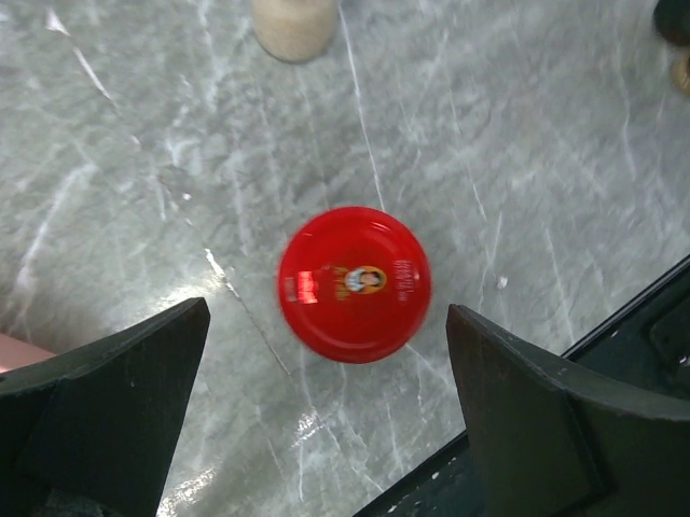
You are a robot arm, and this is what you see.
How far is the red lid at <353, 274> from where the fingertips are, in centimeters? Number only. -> 2.9
